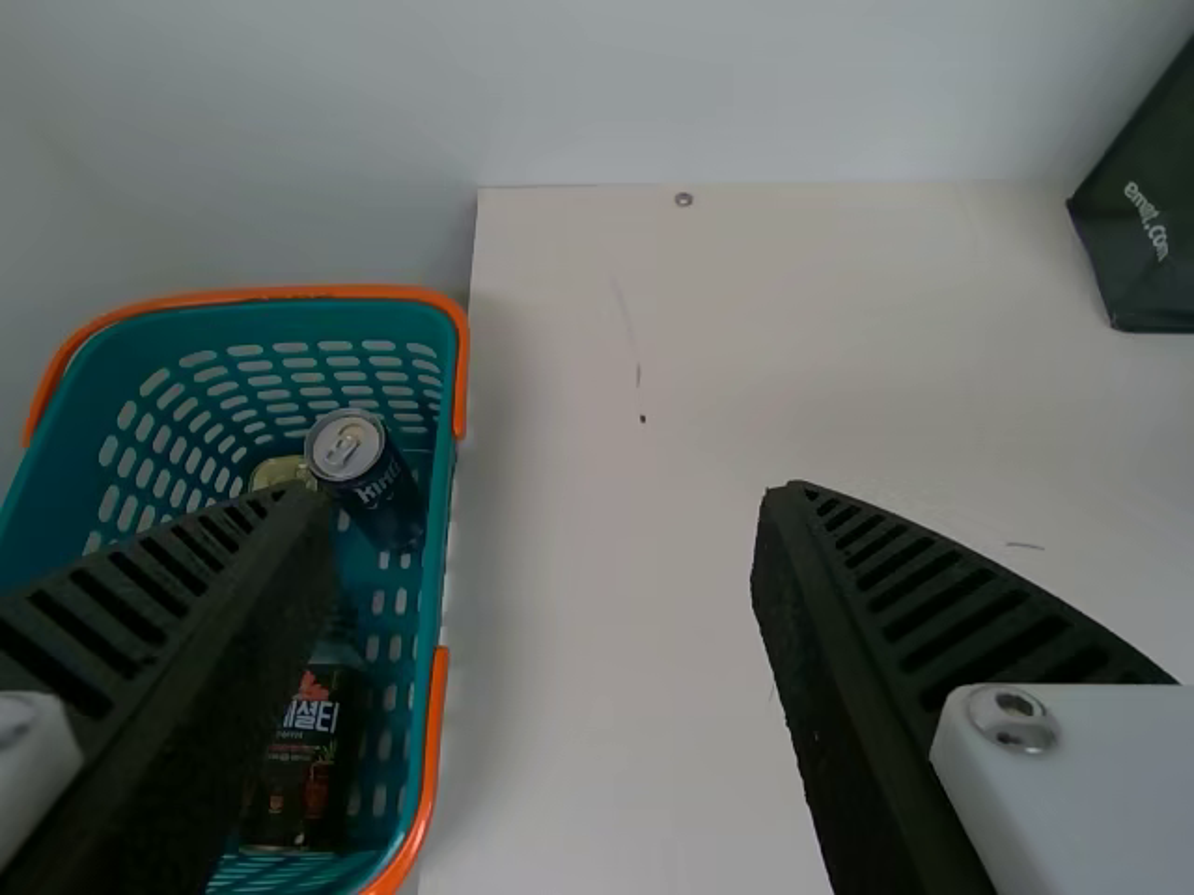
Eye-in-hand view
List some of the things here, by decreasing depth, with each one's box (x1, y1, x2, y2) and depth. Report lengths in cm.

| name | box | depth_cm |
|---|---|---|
| teal plastic basket | [0, 285, 468, 895] | 52.8 |
| black bag | [1067, 41, 1194, 332] | 50.9 |
| dark blue can | [304, 408, 427, 552] | 48.4 |
| dark plastic bottle | [241, 606, 368, 852] | 46.5 |

